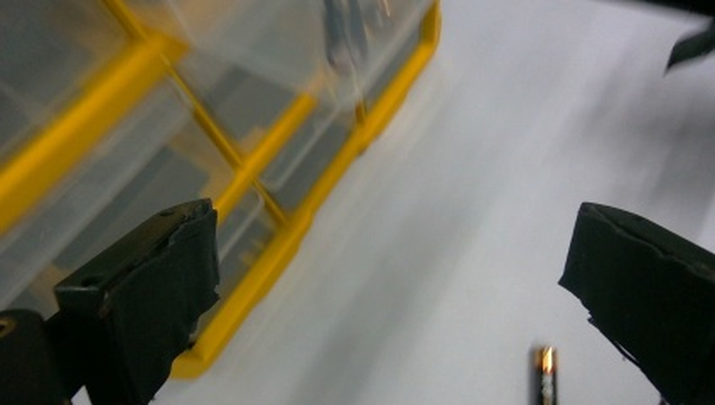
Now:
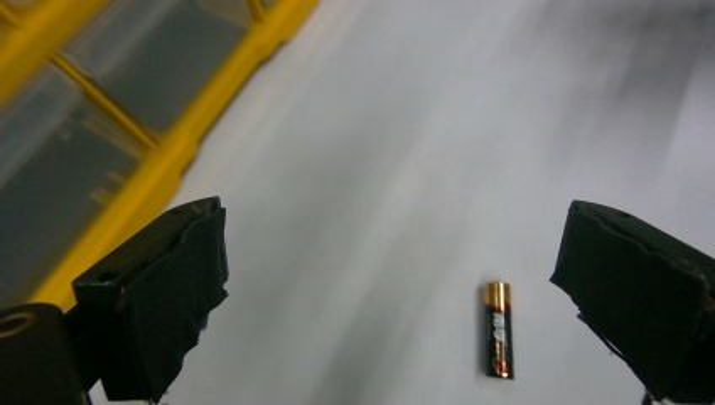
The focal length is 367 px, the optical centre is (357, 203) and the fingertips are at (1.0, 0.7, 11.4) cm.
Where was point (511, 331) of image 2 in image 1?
[557, 390]
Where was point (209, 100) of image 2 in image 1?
[324, 186]
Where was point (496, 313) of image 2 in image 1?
[544, 374]
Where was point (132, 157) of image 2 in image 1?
[269, 229]
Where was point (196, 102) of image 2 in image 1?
[315, 187]
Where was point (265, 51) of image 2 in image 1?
[363, 145]
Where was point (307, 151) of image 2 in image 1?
[394, 227]
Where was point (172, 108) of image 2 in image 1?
[301, 193]
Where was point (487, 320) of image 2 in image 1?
[536, 380]
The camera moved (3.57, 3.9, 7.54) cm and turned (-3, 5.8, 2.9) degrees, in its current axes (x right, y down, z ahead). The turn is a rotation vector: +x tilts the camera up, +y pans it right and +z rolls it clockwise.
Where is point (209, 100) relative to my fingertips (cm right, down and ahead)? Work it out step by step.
In image 1: (324, 186)
Lens distortion: small
Corrected for the turn = (324, 186) rotated by (3, -5.8, -2.9) degrees = (285, 169)
Disparity in x = 285 - 209 = 76 px
Pixels from centre = 285 - 357 = -72 px
Depth = (focal length · move right - pixels from centre · move ahead) / disparity = (367 · 3.57 - (-72) · 7.54) / 76 = (1310.19 - (-542.88)) / 76 = 1853.07 / 76 = 24.4 cm
Right of the camera = (x - centre x) · depth / focal length = (209 - 357) · 24.4 / 367 = -9.8 cm
Down from the camera = (y - centre y) · depth / focal length = (100 - 203) · 24.4 / 367 = -6.8 cm
Offset = (right, down, depth) - fingertips = (-9.8, -6.8, 24.4) - (1.0, 0.7, 11.4) = (-10.8, -7.5, 13.0) cm
Would the fingertips close on that exact spot? no
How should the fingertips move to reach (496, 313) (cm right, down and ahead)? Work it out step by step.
In image 1: (544, 374)
Lens distortion: small, but the parallax is too slight for a reliable depth
Depth ≈ 19.4 cm
Right of the camera = (x - centre x) · depth / focal length = (496 - 357) · 19.4 / 367 = 7.3 cm
Down from the camera = (y - centre y) · depth / focal length = (313 - 203) · 19.4 / 367 = 5.8 cm
Offset = (right, down, depth) - fingertips = (7.3, 5.8, 19.4) - (1.0, 0.7, 11.4) = (6.3, 5.1, 8.0) cm
Would the fingertips close on that exact spot? no
